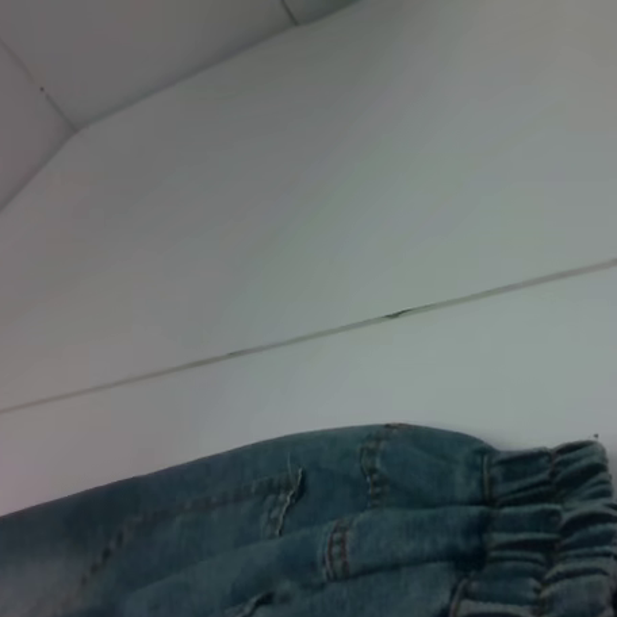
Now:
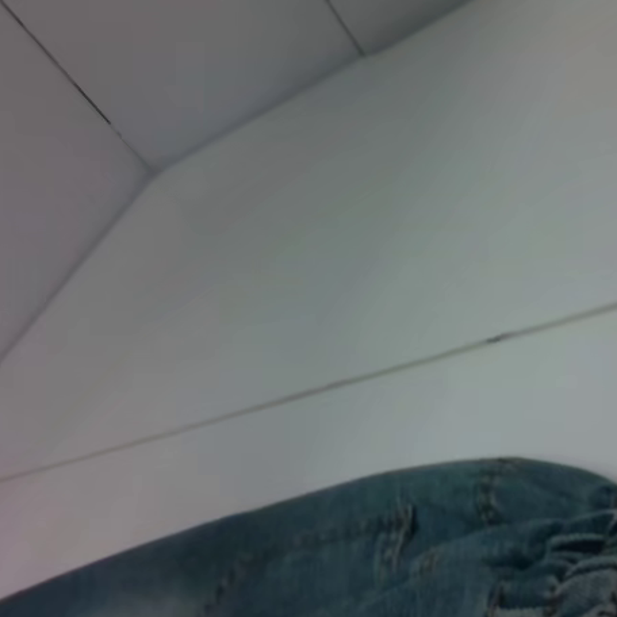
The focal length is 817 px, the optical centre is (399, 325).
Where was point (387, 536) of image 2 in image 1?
[275, 498]
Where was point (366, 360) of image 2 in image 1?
[271, 328]
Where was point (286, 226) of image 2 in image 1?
[203, 193]
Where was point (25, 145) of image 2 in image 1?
out of view
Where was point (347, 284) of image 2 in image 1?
[259, 253]
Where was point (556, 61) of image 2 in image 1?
[479, 42]
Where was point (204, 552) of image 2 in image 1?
[94, 514]
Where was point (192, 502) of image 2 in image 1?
[87, 465]
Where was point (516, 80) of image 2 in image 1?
[439, 59]
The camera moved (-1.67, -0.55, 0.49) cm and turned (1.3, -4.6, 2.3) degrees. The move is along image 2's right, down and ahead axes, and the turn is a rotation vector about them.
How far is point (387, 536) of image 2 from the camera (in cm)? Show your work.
In image 1: (275, 498)
Lens distortion: small
Without the rotation = (275, 498) rotated by (-1.3, 4.6, -2.3) degrees = (348, 519)
Shift in x = 348 − 387 = -39 px
Pixels from centre = 348 − 399 = -51 px
Depth = (focal length × move right − pixels from centre × move ahead) / shift = (817 × (-1.67) − (-51) × 0.49) / (-39) = (-1364.39 − (-24.99)) / (-39) = -1339.4 / (-39) = 34.3 cm
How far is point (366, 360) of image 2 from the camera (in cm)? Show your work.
In image 1: (271, 328)
Lens distortion: small
Without the rotation = (271, 328) rotated by (-1.3, 4.6, -2.3) degrees = (338, 350)
Shift in x = 338 − 366 = -28 px
Pixels from centre = 338 − 399 = -61 px
Depth = (focal length × move right − pixels from centre × move ahead) / shift = (817 × (-1.67) − (-61) × 0.49) / (-28) = (-1364.39 − (-29.89)) / (-28) = -1334.5 / (-28) = 47.7 cm
